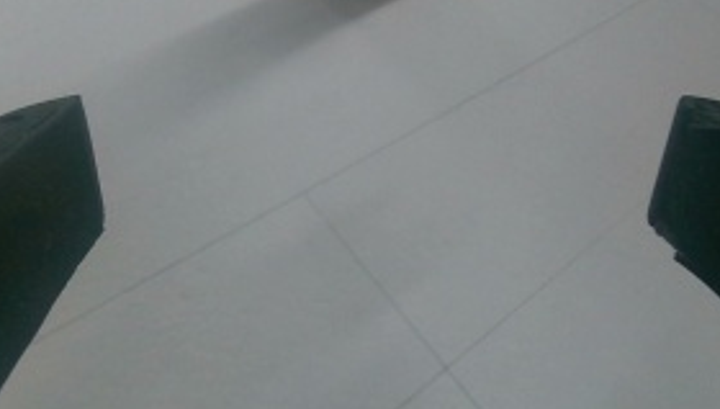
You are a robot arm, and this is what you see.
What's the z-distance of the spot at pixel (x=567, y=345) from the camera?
around 0.226 metres

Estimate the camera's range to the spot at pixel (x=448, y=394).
around 0.209 metres

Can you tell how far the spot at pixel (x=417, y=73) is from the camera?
around 0.296 metres

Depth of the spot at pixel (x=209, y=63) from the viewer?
around 0.278 metres

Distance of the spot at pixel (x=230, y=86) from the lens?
around 0.272 metres

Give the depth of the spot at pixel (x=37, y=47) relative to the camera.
around 0.266 metres

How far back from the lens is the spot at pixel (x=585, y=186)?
around 0.271 metres

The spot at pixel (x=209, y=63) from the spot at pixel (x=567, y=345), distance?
around 0.210 metres

